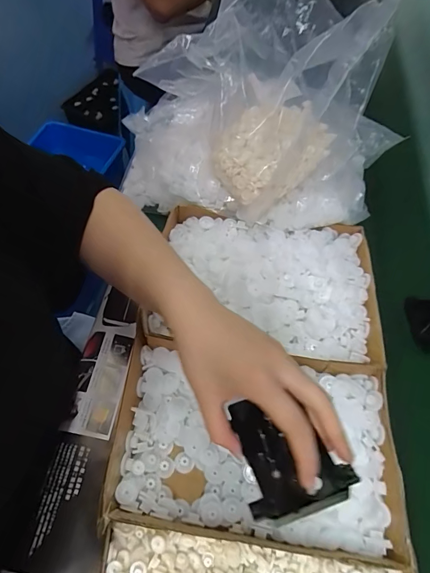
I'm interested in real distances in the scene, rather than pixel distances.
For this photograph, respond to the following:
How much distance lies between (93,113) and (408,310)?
1533mm

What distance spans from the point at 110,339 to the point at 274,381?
23.9cm

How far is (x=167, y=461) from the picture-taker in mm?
373

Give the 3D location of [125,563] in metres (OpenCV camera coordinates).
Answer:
(-0.076, 0.234, 0.303)

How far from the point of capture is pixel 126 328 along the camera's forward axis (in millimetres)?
454

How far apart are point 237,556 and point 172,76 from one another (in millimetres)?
564

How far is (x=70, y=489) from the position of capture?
353mm

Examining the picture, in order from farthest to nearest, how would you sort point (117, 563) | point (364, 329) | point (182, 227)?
point (182, 227)
point (364, 329)
point (117, 563)

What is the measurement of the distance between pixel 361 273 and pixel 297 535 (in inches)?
11.66

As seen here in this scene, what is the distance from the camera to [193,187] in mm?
509

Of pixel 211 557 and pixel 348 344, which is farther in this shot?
pixel 348 344

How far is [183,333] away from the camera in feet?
0.994

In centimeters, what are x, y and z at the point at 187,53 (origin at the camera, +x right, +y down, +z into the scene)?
(-3.6, -28.4, 45.3)

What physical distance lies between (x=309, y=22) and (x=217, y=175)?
21.5cm

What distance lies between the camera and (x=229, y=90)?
1.523 ft

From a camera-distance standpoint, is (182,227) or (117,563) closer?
(117,563)

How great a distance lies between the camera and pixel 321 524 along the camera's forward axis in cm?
33.8

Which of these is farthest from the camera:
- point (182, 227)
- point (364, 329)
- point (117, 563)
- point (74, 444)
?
point (182, 227)

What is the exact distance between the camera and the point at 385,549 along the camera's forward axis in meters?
0.324

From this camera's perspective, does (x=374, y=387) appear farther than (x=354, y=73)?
No

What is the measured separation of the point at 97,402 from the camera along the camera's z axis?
0.399 m

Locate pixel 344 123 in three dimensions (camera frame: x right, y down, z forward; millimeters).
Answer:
(181, -230, 539)

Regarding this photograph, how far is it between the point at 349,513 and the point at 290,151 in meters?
0.402
